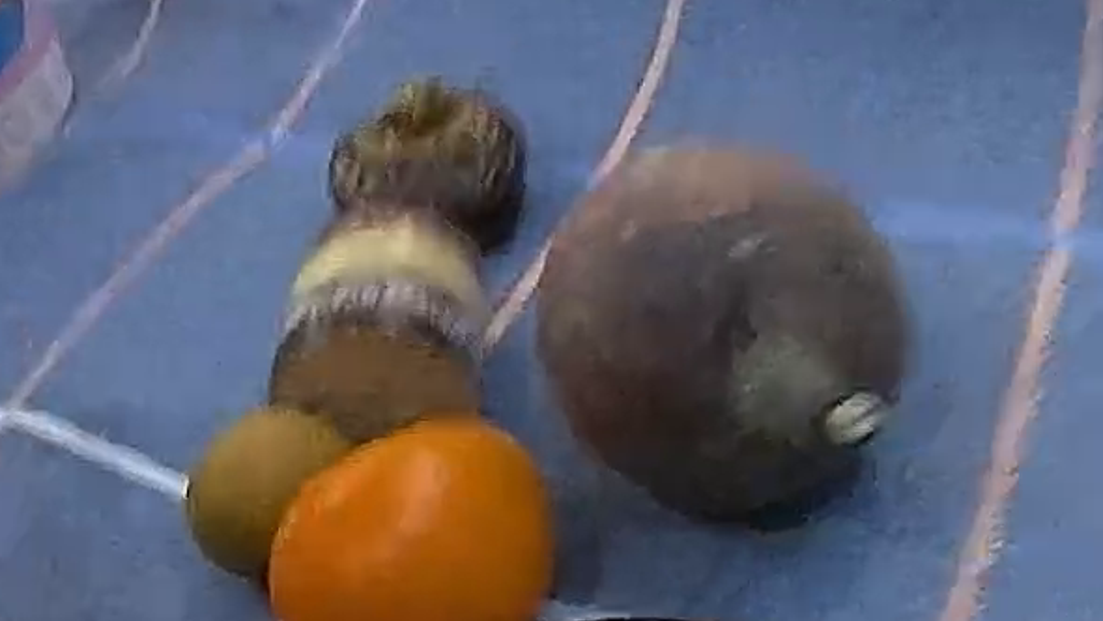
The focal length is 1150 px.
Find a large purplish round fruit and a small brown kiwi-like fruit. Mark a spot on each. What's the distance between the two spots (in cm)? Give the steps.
Large purplish round fruit: at (720, 354), depth ≈ 13.4 cm
Small brown kiwi-like fruit: at (255, 491), depth ≈ 15.3 cm
Gap in the image plane ≈ 6.5 cm
Depth gap = 15.3 − 13.4 = 1.9 cm
Distance = √(gap in the image plane² + depth gap²) = √(6.5² + 1.9²) = 6.8 cm
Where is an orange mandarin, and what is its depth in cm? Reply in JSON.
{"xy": [417, 552], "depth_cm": 13.4}
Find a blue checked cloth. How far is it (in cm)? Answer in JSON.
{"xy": [1004, 55], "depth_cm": 21.0}
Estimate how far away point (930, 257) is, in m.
0.191
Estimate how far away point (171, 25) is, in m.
0.312
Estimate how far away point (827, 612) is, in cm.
14.8
